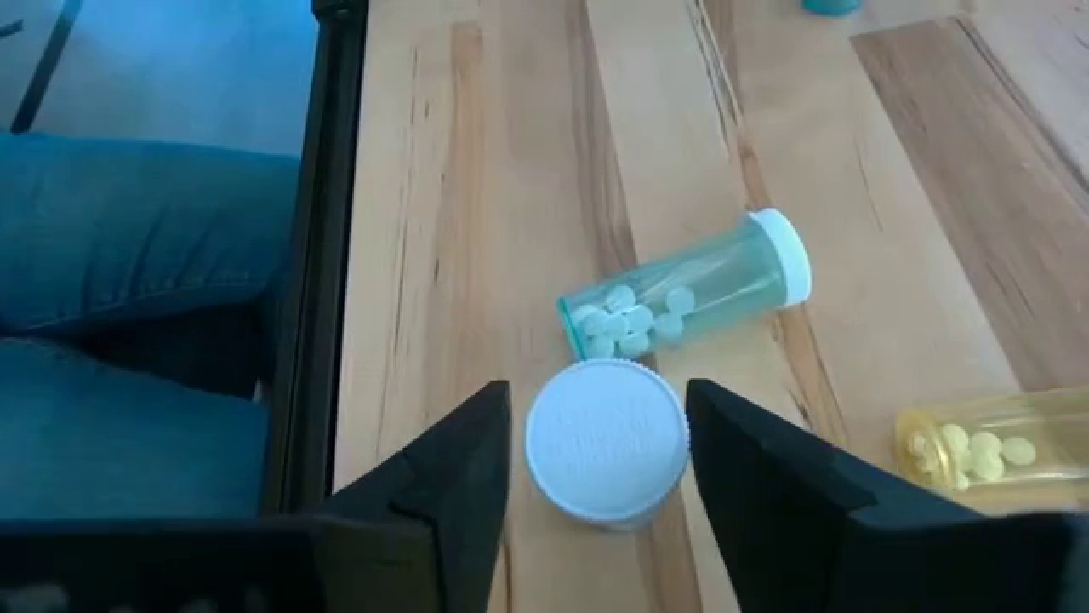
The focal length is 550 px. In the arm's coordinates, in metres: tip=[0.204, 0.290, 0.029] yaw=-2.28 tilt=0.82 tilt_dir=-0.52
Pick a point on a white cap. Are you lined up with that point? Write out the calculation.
White cap: pixel (606, 426)
Where the gripper would land if lowered straight down: (608, 400)
Offset right in the image ≈ 0.001 m
Offset up in the image ≈ -0.009 m
Image right, in the arm's axes = (cos(yaw), sin(yaw)) = (cos(-2.28), sin(-2.28)) = (-0.651, -0.759)
Image up, in the arm's axes = (-sin(yaw), cos(yaw)) = (0.759, -0.651)
Move = offset right × image right + offset up × image up = 0.001 × (-0.651, -0.759) + (-0.009) × (0.759, -0.651) = (-0.007, 0.005) m
New position = tip + move = (0.204, 0.290) + (-0.007, 0.005) = (0.197, 0.295) m
Distance to move = √((-0.007)² + 0.005²) = 0.009 m
Lined up (within 0.02 m)? 0.009 < 0.02, so yes
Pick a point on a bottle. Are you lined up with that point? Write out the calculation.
Bottle: pixel (735, 278)
Where the gripper would land if lowered straight down: (608, 400)
Offset right in the image ≈ 0.031 m
Offset up in the image ≈ 0.037 m
Image right, in the arm's axes = (cos(yaw), sin(yaw)) = (cos(-2.28), sin(-2.28)) = (-0.651, -0.759)
Image up, in the arm's axes = (-sin(yaw), cos(yaw)) = (0.759, -0.651)
Move = offset right × image right + offset up × image up = 0.031 × (-0.651, -0.759) + 0.037 × (0.759, -0.651) = (0.008, -0.048) m
New position = tip + move = (0.204, 0.290) + (0.008, -0.048) = (0.212, 0.242) m
Distance to move = √(0.008² + (-0.048)²) = 0.049 m
Lined up (within 0.02 m)? 0.049 ≥ 0.02, so no
